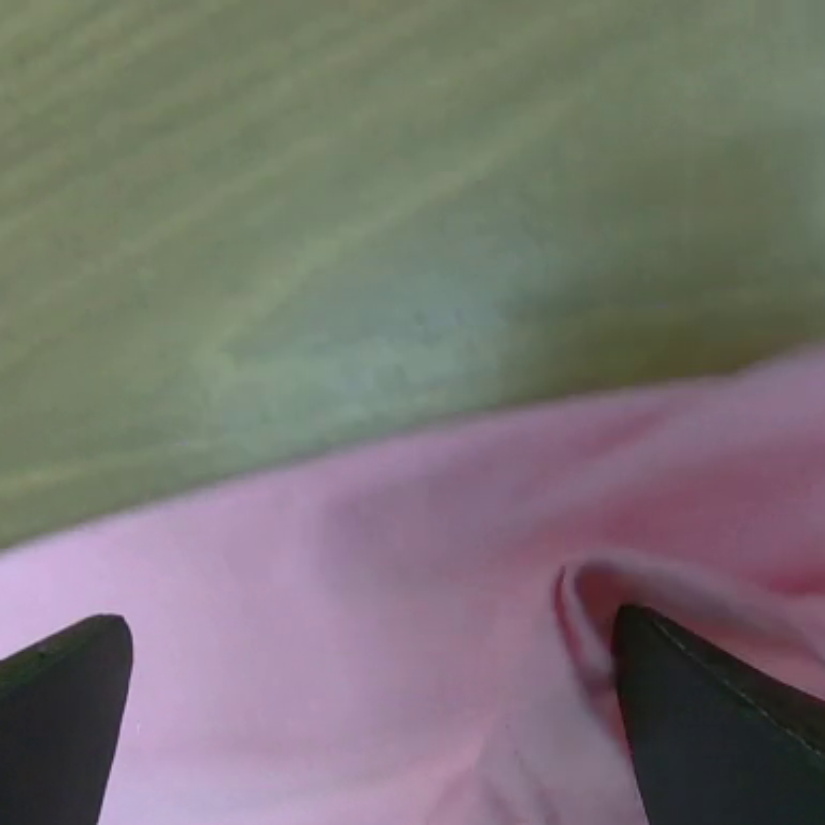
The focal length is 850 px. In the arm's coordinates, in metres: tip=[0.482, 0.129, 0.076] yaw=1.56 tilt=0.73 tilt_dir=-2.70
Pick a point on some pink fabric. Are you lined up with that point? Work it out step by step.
Pink fabric: at (373, 819)
Going straight down, the gripper lands at: (449, 562)
Offset right in the picture ≈ -0.021 m
Offset up in the picture ≈ -0.072 m
Picture right, in the arm's axes = (cos(yaw), sin(yaw)) = (cos(1.56), sin(1.56)) = (0.011, 1.000)
Picture up, in the arm's axes = (-sin(yaw), cos(yaw)) = (-1.000, 0.011)
Move = offset right × picture right + offset up × picture up = -0.021 × (0.011, 1.000) + (-0.072) × (-1.000, 0.011) = (0.072, -0.022) m
New position = tip + move = (0.482, 0.129) + (0.072, -0.022) = (0.554, 0.107) m
Distance to move = √(0.072² + (-0.022)²) = 0.075 m
Lined up (within 0.02 m)? 0.075 ≥ 0.02, so no
